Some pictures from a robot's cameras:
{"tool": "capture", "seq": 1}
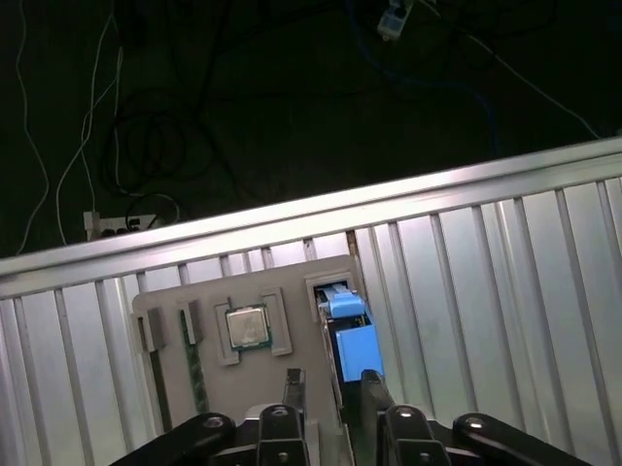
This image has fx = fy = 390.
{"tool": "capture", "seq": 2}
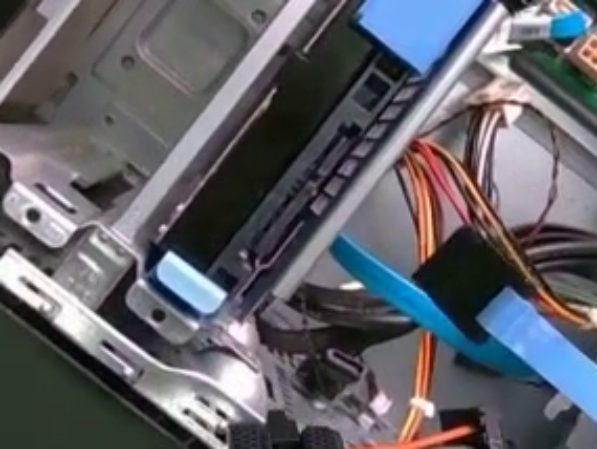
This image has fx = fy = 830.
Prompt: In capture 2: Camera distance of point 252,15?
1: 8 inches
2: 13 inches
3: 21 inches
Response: 2

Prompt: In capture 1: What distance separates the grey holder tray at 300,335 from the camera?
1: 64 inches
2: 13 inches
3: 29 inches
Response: 2

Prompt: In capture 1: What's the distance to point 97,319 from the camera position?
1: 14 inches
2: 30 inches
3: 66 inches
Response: 1

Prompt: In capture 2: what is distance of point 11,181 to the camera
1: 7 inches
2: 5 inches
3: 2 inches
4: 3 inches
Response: 1

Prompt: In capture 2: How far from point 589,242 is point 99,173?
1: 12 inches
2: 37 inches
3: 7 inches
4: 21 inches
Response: 3

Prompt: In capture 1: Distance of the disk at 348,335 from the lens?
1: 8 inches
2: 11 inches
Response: 1

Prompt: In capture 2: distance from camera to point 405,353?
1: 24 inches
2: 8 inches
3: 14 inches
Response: 3

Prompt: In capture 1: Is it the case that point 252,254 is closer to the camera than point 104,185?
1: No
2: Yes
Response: 2

